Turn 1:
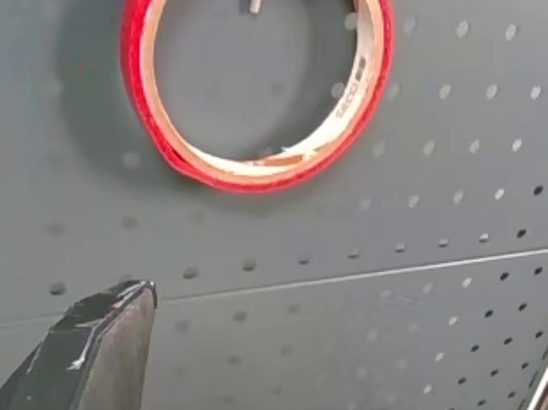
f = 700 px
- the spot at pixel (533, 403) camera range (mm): 425
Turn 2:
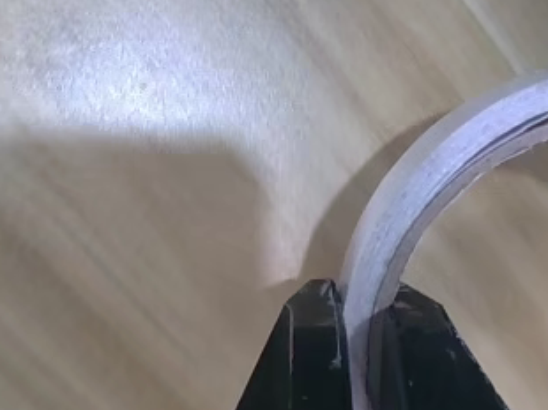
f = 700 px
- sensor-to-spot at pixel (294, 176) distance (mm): 131
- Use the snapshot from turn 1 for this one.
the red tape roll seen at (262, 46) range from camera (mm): 236
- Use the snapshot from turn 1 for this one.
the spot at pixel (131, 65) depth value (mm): 208
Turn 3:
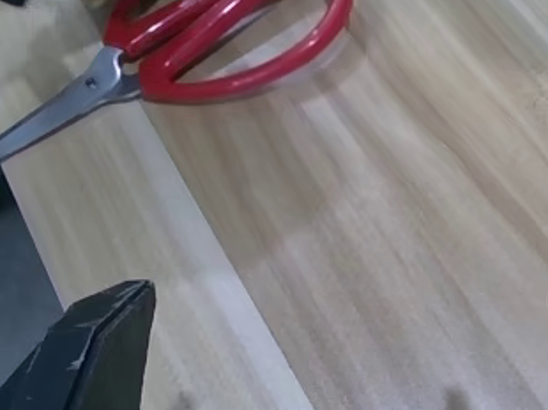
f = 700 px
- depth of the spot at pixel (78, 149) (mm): 246
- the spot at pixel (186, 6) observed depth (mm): 259
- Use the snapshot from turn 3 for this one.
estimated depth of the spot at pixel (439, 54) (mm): 251
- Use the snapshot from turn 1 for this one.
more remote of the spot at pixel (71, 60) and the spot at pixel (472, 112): spot at pixel (472, 112)
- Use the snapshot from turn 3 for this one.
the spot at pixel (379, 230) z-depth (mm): 219
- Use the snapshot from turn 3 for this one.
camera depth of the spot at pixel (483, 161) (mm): 227
